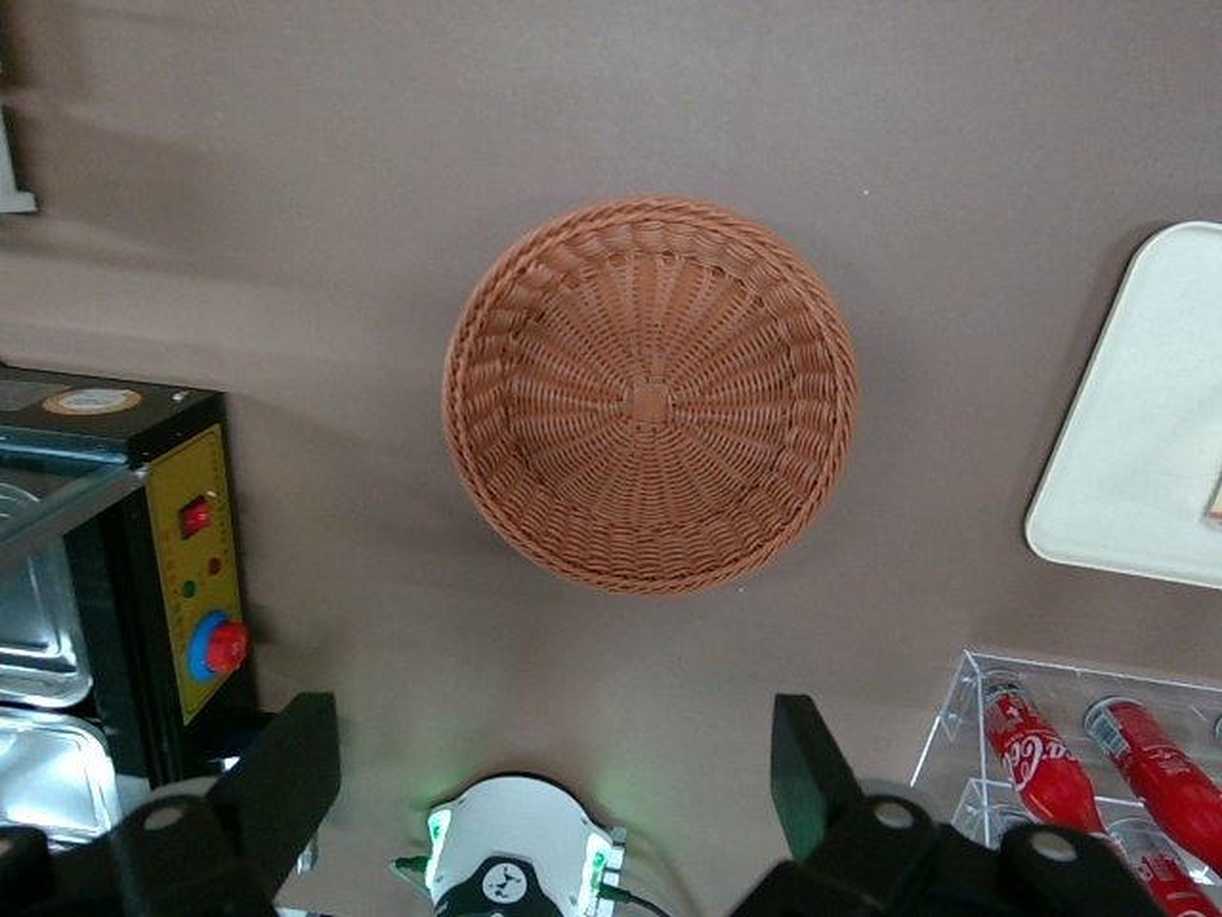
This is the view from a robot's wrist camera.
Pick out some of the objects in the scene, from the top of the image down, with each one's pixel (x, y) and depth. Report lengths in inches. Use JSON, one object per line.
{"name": "brown wicker basket", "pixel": [642, 394], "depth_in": 22.5}
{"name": "white plastic tray", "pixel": [1133, 472], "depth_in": 22.4}
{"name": "black yellow oven", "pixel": [125, 671], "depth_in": 21.0}
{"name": "red soda bottle", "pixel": [1035, 759], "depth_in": 21.9}
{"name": "clear plastic bin", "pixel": [957, 770], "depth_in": 27.2}
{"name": "red soda bottle", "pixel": [1184, 803], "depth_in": 21.4}
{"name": "red soda bottle", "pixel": [1144, 847], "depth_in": 22.6}

